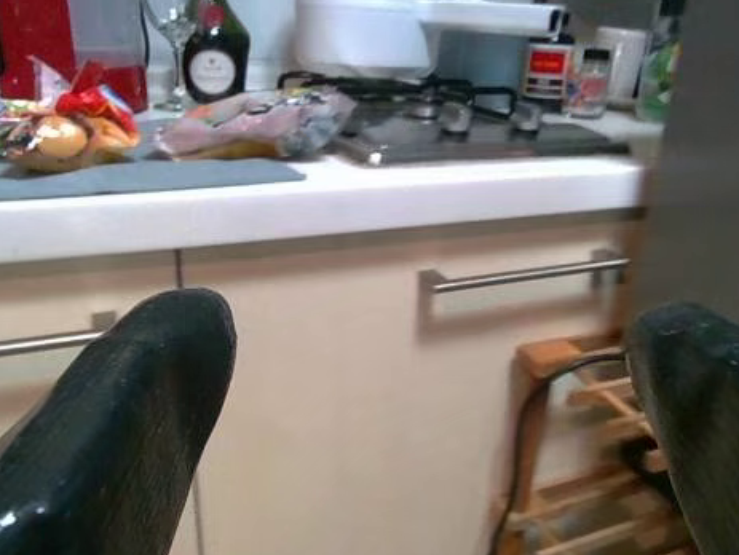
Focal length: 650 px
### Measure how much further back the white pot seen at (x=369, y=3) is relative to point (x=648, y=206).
Approx. 9.7 centimetres.

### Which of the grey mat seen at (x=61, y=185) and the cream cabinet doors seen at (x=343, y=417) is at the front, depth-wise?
The grey mat.

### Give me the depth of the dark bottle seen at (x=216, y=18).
Approx. 74.0 centimetres.

